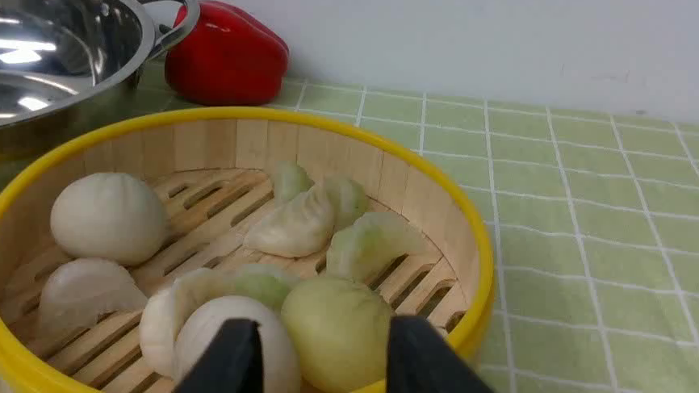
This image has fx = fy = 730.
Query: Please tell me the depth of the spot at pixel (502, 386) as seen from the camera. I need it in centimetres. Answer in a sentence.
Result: It's about 34.3 cm away.
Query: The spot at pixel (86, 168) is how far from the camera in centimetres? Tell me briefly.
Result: Looks like 37.3 cm.
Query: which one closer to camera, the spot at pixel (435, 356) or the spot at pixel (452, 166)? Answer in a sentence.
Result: The closer one is the spot at pixel (435, 356).
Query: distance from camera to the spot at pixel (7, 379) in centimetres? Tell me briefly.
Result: Roughly 23.9 cm from the viewpoint.
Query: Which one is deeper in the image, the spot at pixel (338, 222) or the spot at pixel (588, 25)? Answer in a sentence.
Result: The spot at pixel (588, 25) is further.
